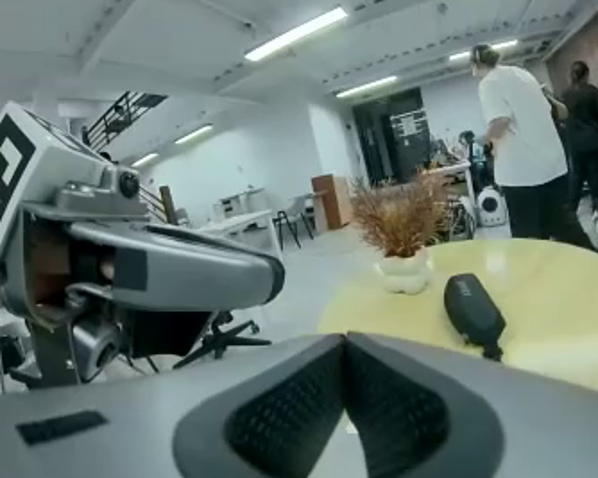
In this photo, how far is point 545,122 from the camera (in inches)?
36.68

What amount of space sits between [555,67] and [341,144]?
15.284 ft

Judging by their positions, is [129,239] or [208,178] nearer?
[129,239]

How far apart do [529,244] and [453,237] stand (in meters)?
1.826

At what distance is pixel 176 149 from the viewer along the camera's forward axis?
5.385m

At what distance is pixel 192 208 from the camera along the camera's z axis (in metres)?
5.631

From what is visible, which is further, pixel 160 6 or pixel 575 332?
pixel 160 6

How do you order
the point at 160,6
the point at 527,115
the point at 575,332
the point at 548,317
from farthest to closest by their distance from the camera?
the point at 160,6, the point at 527,115, the point at 548,317, the point at 575,332

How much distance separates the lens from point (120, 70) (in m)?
2.530

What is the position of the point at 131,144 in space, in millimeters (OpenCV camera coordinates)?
(-3686, -1918, 5289)

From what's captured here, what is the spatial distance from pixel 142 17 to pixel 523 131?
3.123 m

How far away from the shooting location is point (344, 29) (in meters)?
2.517

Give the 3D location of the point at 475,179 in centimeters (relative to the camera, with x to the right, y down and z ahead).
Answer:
(228.1, -72.3, 298.4)

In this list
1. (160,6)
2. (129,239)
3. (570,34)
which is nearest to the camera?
(129,239)

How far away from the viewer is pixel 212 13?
2075mm

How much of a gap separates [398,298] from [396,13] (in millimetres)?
3287

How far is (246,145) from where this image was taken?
4799mm

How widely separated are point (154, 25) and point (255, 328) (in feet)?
9.516

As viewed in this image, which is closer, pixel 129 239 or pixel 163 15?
pixel 129 239

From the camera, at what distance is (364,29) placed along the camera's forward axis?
284.8 cm

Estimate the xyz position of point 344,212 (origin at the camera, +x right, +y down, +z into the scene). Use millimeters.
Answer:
(789, -461, 4641)

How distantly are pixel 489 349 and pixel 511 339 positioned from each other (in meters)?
0.047

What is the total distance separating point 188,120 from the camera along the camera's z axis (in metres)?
4.758
